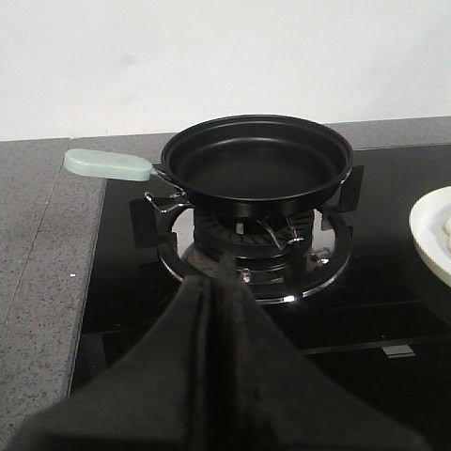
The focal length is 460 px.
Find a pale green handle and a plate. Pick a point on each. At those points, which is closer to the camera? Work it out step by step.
Pale green handle: at (83, 162), depth: about 33.1 cm
Plate: at (429, 213), depth: about 44.5 cm
Comparison: 33.1 < 44.5
Closer: pale green handle
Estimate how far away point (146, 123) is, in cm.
65.2
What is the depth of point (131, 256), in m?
0.42
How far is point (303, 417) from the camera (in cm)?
6.0
